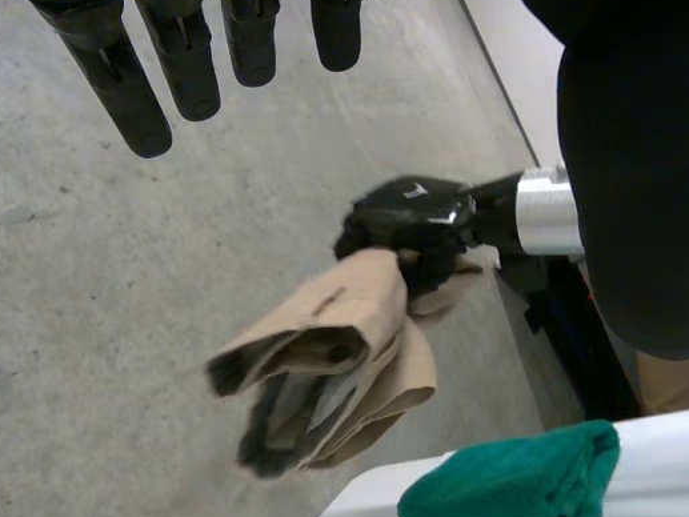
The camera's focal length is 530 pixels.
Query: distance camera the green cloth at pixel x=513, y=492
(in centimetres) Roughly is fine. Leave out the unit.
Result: 51
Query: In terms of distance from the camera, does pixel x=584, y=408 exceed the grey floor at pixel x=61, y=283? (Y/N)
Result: Y
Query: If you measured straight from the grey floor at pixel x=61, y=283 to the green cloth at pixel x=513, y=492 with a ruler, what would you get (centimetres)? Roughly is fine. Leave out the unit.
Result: 58
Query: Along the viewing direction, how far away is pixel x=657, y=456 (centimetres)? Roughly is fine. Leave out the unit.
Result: 56
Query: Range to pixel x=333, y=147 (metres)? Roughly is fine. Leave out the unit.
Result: 1.25
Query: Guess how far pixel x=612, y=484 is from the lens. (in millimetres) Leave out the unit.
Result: 545
